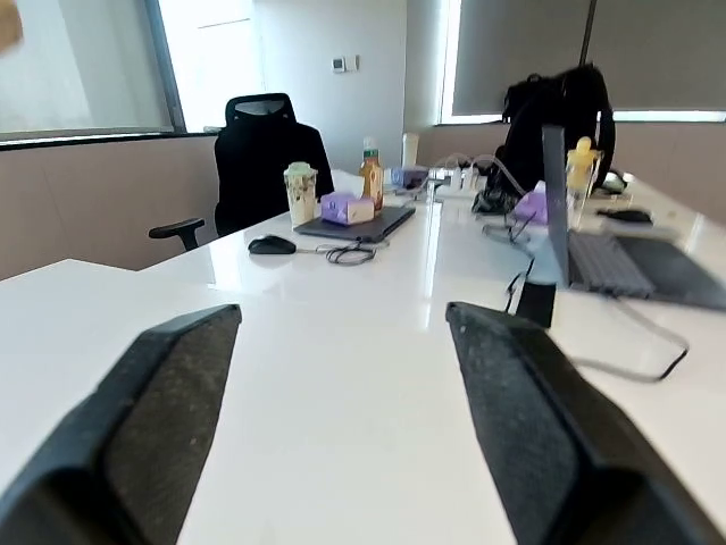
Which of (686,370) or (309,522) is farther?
(686,370)

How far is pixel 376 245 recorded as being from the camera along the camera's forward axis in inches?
31.20

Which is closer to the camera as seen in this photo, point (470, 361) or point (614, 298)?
point (470, 361)

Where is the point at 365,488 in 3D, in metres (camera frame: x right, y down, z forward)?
(0.002, 0.166, 0.257)

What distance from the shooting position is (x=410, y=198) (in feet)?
4.081

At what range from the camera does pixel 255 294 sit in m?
0.570

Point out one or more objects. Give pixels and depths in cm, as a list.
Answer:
- laptop (635, 268): 64.5 cm

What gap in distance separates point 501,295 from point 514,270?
11.5 centimetres

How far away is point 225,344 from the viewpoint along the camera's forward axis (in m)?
0.090

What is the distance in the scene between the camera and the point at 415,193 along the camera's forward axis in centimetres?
130.1

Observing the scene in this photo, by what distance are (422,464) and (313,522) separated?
96 millimetres

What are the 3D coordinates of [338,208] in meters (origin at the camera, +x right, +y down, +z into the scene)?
(-0.065, -0.163, 0.889)

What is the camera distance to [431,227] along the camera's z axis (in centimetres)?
93.3

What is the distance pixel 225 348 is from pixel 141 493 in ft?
0.125

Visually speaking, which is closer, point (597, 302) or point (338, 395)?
point (338, 395)

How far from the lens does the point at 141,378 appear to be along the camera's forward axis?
6.1 centimetres

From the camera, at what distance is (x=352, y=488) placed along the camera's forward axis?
0.843 ft

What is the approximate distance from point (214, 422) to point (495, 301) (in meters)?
0.527
